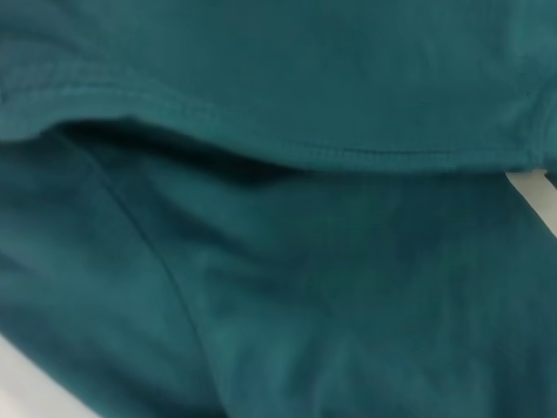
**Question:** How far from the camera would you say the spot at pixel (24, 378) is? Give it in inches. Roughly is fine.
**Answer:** about 7 inches

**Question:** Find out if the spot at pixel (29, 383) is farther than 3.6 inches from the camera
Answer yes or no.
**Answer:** yes

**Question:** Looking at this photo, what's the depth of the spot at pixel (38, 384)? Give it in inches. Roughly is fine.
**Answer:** about 7 inches

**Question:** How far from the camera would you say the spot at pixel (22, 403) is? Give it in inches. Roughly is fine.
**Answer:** about 7 inches

